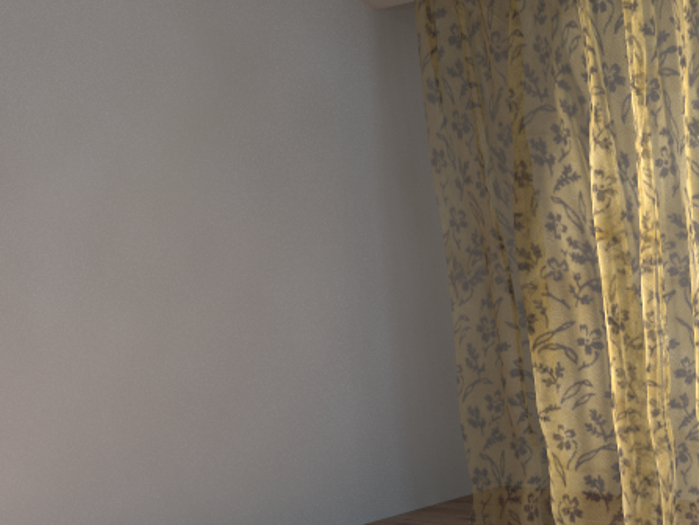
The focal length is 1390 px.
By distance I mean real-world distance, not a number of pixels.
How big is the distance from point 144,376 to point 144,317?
0.75ft

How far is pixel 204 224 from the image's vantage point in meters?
5.74

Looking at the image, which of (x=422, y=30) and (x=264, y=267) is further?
(x=422, y=30)

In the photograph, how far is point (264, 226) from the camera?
5.94m

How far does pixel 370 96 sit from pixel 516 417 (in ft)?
33.7

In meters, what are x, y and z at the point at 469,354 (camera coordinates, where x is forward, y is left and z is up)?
(16.57, -1.43, -1.10)

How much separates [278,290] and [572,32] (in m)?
10.3

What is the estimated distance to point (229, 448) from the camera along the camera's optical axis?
19.0 ft

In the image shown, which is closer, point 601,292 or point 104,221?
point 104,221

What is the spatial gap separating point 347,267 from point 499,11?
1068cm

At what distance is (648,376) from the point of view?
20.9 meters

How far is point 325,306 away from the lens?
6.14 metres

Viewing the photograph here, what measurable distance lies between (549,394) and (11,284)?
19.9 meters

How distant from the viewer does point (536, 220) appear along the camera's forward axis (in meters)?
24.4

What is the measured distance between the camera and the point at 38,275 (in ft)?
17.2

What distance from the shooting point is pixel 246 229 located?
5878 millimetres

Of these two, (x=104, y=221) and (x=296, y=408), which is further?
(x=296, y=408)

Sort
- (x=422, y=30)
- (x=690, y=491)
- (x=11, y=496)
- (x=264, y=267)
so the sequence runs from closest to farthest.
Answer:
(x=11, y=496) → (x=264, y=267) → (x=690, y=491) → (x=422, y=30)

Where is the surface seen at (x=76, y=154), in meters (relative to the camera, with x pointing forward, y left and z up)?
(5.36, 1.02, 0.41)

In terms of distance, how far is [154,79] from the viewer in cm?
560

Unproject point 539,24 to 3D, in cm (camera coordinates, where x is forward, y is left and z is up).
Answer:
(1547, -214, 269)

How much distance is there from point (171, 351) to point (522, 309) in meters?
11.0

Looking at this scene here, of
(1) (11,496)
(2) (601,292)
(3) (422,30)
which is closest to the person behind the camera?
(1) (11,496)
